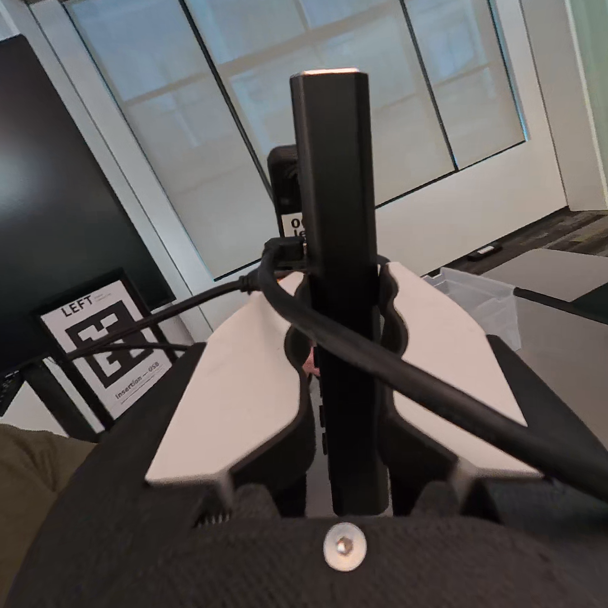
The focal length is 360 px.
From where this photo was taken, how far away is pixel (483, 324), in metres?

Around 0.486 m.

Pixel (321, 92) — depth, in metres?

0.105 m.

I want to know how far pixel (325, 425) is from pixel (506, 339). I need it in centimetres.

Around 46.0 cm, point to point.

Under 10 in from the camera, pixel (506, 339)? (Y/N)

N

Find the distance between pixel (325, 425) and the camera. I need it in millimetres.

Close to 145 mm.

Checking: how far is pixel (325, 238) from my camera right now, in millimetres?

Close to 121 mm.

